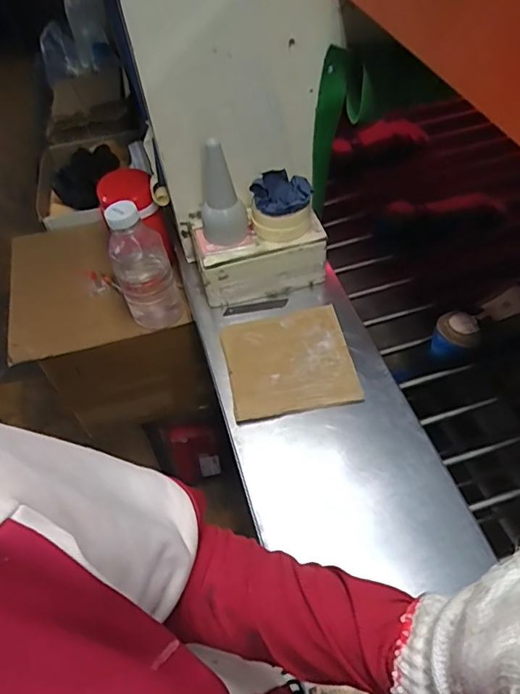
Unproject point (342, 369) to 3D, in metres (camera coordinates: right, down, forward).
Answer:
(0.114, 0.032, 0.720)

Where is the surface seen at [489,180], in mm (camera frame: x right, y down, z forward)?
(481, -348, 1084)

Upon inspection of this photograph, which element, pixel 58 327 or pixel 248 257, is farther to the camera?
pixel 58 327

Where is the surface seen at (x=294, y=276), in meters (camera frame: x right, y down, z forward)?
(0.055, -0.113, 0.827)

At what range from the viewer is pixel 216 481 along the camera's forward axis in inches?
57.91

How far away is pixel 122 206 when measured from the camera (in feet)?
2.552

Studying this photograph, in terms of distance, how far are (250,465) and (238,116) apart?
0.491 metres

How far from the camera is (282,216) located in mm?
756

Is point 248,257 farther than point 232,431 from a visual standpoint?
Yes

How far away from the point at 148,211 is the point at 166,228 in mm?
61

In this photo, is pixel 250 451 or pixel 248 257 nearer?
pixel 250 451

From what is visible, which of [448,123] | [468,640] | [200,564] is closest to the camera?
[468,640]

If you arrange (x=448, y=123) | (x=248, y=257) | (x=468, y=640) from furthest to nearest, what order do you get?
(x=448, y=123) > (x=248, y=257) > (x=468, y=640)

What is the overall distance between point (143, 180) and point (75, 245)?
279 millimetres

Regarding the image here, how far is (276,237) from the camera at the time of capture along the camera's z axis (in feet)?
2.545

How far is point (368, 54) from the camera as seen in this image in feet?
2.256

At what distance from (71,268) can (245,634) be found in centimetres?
87.0

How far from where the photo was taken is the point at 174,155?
2.506 feet

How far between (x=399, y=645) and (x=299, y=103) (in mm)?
701

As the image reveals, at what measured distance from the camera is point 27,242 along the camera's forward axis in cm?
105.6

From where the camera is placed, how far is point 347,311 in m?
0.837

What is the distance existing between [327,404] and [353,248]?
380mm

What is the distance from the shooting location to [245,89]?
722 mm
